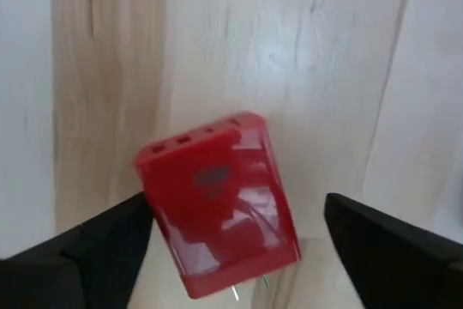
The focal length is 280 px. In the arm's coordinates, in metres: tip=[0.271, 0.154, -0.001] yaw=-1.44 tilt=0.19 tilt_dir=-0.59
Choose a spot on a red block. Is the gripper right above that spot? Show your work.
Red block: pixel (219, 206)
Going straight down, the gripper lands at: (242, 203)
Error right in the image ≈ -0.011 m
Error up in the image ≈ 0.006 m
Image right, in the arm's axes = (cos(yaw), sin(yaw)) = (cos(-1.44), sin(-1.44)) = (0.130, -0.991)
Image up, in the arm's axes = (-sin(yaw), cos(yaw)) = (0.991, 0.130)
Move = error right × image right + error up × image up = -0.011 × (0.130, -0.991) + 0.006 × (0.991, 0.130) = (0.005, 0.012) m
Target = tip + move = (0.271, 0.154) + (0.005, 0.012) = (0.276, 0.166) m
Length of the move = √(0.005² + 0.012²) = 0.013 m
Lined up (within 0.02 m)? 0.013 < 0.02, so yes
